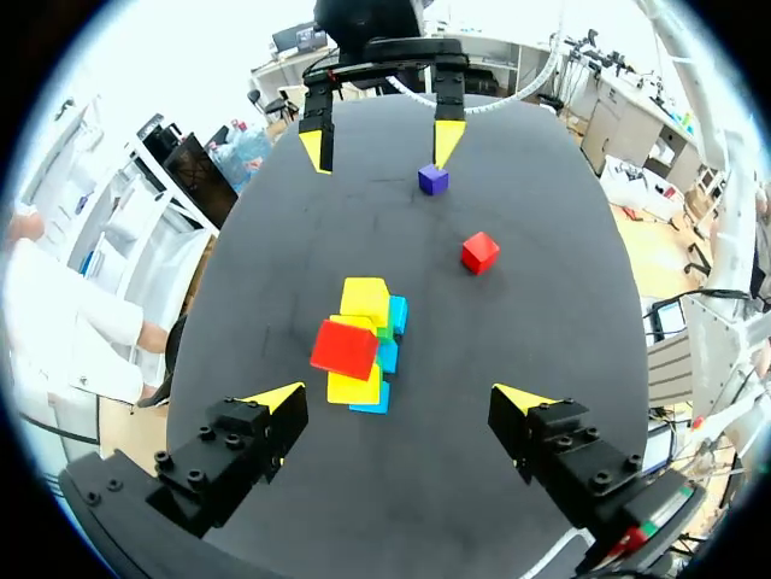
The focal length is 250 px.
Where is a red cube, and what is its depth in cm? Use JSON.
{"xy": [480, 250], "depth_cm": 26.0}
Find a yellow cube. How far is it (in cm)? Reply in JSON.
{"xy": [365, 294], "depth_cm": 19.0}
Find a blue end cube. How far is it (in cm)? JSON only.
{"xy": [381, 409], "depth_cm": 21.2}
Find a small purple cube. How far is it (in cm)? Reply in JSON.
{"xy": [431, 180], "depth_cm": 31.2}
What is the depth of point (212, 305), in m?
0.313
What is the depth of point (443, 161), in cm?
15.8
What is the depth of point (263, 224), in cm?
36.3
